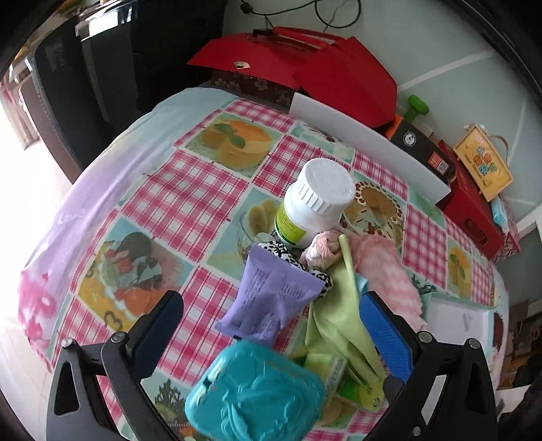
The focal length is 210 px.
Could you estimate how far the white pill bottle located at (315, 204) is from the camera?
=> about 164 mm
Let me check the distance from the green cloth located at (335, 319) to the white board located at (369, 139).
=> about 357 mm
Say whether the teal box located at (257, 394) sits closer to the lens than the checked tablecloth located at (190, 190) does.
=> yes
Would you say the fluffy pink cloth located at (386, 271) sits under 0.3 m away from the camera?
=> yes
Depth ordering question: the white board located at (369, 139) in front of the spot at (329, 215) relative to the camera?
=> no
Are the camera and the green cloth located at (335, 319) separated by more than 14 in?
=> no
